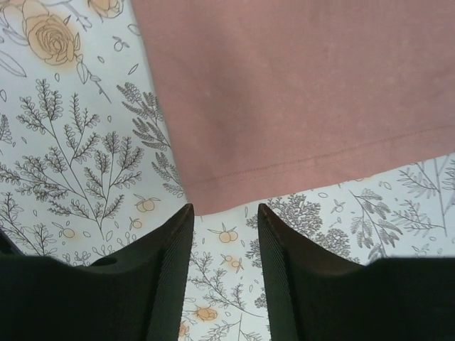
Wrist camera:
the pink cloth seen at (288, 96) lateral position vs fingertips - right: 1.6 inches
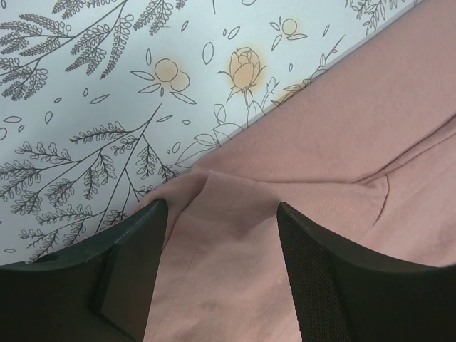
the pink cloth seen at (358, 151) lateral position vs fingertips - right: 3.3 inches
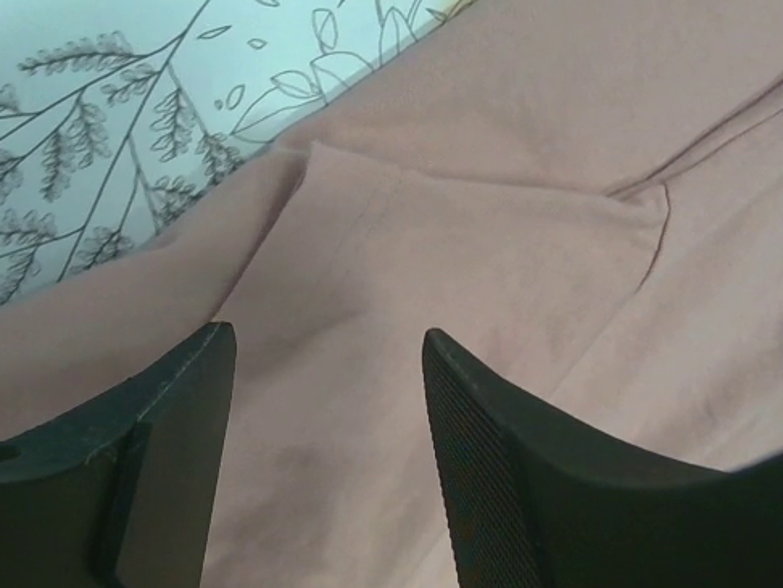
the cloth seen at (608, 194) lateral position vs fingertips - right: 3.5 inches
